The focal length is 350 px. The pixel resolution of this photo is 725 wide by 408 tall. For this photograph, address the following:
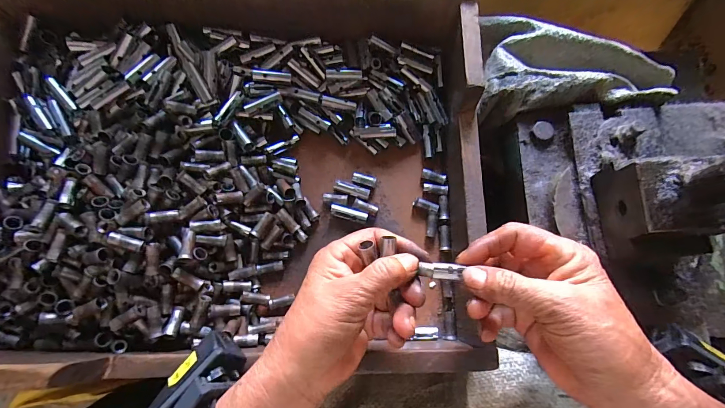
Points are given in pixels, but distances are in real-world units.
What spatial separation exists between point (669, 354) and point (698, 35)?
1.684 ft

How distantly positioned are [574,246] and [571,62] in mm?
217

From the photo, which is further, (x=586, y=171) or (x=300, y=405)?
(x=586, y=171)

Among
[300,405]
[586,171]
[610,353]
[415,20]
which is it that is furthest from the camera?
[415,20]

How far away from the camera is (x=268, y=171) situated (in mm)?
345

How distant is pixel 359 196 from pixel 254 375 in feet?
0.61

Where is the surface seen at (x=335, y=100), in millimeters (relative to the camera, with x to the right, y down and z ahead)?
(-27, -104, 346)

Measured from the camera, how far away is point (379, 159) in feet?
1.19

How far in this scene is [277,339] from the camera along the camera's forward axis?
0.22m

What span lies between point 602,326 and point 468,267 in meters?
0.08

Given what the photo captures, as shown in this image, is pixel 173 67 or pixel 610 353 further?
pixel 173 67

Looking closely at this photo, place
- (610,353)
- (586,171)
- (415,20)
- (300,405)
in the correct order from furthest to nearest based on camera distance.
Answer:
1. (415,20)
2. (586,171)
3. (300,405)
4. (610,353)

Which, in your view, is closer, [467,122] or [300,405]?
[300,405]

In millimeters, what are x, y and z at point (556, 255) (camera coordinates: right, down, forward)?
(125, 33, 222)

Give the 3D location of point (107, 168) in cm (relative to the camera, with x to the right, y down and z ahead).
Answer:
(-22.1, -3.1, 29.9)

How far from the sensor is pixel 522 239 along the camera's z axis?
232 millimetres

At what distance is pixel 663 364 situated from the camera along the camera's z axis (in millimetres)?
191

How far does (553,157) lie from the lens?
32.8 cm

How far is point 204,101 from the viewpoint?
0.32 m

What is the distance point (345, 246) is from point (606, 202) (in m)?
0.21

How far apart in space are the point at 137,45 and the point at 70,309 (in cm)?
23.7

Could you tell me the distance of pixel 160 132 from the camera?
317mm

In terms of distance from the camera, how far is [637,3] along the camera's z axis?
1.601 ft
